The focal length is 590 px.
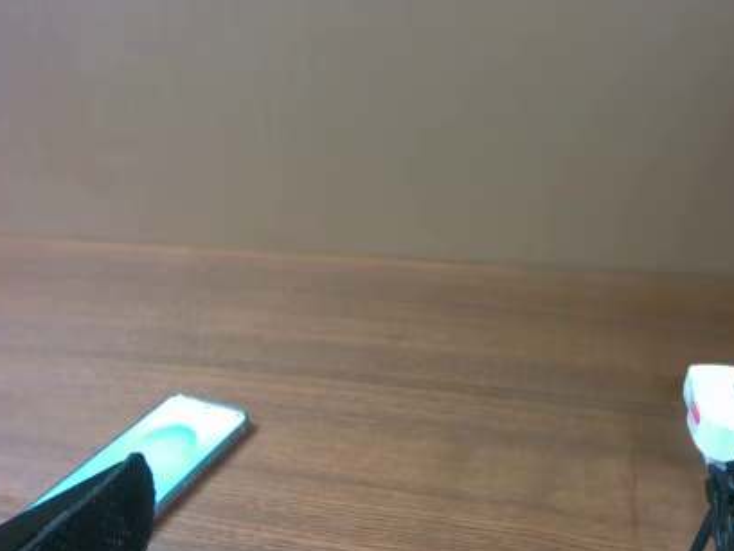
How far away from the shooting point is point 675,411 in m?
0.38

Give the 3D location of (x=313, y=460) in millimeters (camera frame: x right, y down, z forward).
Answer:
(-32, 115, 371)

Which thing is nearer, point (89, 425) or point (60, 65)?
point (89, 425)

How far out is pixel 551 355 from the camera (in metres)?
0.46

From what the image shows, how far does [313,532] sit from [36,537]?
0.27 metres

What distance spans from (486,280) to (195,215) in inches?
13.52

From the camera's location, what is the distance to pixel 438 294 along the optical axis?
0.56 metres

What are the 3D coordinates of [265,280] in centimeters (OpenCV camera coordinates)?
(-10.2, 0.5, 61.6)

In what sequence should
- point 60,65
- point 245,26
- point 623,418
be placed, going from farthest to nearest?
point 60,65 → point 245,26 → point 623,418

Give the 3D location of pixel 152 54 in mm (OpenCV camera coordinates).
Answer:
(-218, -226, 627)

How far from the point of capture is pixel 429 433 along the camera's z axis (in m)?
0.39

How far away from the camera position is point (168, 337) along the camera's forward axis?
1.717 feet

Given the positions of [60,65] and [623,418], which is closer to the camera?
[623,418]

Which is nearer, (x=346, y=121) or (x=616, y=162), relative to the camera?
(x=616, y=162)

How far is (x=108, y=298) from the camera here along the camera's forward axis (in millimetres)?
601

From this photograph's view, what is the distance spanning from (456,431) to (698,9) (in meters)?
0.42

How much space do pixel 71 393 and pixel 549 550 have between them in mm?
354

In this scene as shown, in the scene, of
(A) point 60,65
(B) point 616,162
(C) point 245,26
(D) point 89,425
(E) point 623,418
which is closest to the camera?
(E) point 623,418

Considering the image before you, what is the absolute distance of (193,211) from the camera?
2.280 feet

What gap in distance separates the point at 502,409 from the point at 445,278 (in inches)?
8.56

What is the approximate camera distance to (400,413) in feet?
1.33

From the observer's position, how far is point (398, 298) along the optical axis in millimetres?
565

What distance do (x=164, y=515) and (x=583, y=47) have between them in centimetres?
49.5
